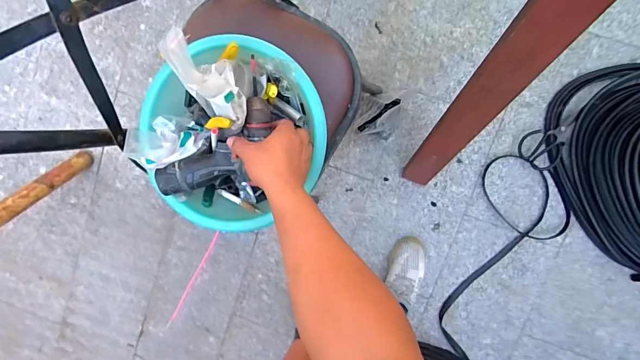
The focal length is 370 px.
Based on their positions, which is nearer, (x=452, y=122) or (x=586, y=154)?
(x=452, y=122)

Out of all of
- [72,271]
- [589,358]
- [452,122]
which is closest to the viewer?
[452,122]

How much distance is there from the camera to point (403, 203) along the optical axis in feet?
3.765

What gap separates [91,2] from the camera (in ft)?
1.781

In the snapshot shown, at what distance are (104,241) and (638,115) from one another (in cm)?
169.7

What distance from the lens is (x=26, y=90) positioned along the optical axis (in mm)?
1256

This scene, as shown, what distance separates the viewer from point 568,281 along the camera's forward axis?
1138 mm

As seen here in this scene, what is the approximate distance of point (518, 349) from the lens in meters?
1.171

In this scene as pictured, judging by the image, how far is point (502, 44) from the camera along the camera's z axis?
58.3cm

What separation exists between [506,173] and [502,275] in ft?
1.043

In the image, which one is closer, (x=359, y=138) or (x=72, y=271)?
(x=359, y=138)

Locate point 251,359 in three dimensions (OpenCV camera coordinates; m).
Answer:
(-0.237, 0.617, 1.262)

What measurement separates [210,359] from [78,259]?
1.903 feet

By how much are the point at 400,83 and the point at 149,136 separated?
75.8 centimetres

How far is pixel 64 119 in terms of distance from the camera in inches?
48.80

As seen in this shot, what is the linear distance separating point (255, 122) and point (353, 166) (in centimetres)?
62.0

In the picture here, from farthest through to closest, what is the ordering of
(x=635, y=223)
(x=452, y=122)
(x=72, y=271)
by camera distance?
(x=72, y=271), (x=635, y=223), (x=452, y=122)

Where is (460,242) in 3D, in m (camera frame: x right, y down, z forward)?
(0.441, 0.195, 1.147)

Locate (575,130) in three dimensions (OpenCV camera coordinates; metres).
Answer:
(0.744, -0.143, 1.069)

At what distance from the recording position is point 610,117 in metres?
1.042

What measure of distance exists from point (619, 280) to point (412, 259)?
63.9 cm

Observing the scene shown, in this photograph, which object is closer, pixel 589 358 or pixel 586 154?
pixel 586 154

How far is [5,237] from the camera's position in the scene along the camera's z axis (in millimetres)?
1304
